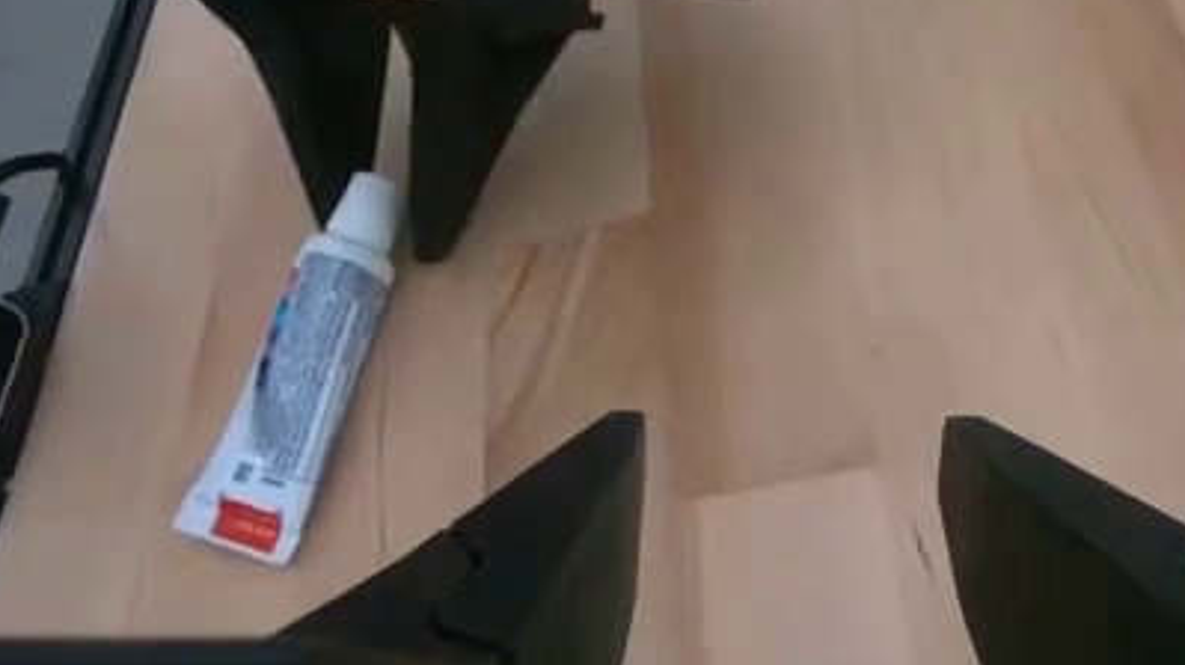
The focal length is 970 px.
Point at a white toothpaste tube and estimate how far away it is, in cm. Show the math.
Pixel: (247, 500)
Opposite edges: (229, 548), (396, 190)
Size in pixels = √((396 − 229)² + (548 − 190)²) = 395 px
Actual size ≈ 9.9 cm
Depth = focal length × actual size ÷ size in pixels = 970 × 9.9 ÷ 395 = 24.3 cm
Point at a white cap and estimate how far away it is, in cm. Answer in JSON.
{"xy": [366, 209], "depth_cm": 25.3}
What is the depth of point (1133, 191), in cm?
21.8
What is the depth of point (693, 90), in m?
0.27
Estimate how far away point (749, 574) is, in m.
0.20
